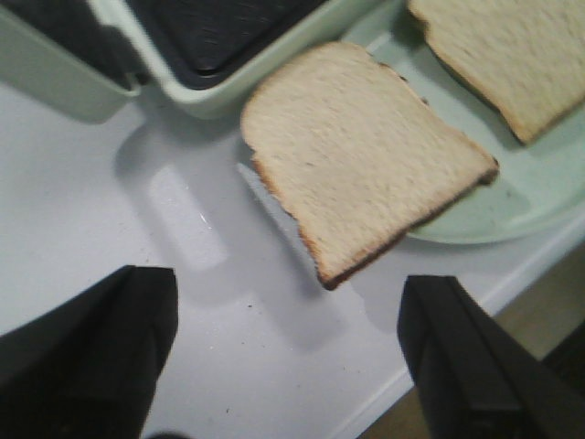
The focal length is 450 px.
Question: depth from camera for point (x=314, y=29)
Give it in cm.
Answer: Approximately 29.1 centimetres

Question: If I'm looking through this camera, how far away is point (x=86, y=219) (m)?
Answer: Approximately 0.351 metres

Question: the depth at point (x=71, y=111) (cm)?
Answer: Approximately 23.4 centimetres

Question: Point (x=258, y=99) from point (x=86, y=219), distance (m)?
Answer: Approximately 0.171 metres

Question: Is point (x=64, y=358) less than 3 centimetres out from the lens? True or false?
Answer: False

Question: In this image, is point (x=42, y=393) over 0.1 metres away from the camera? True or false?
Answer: False

